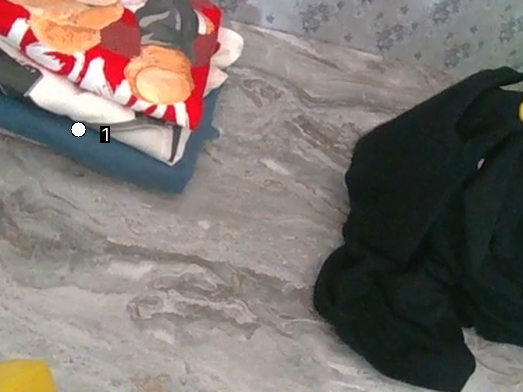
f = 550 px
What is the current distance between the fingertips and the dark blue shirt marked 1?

Approximately 0.422 metres.

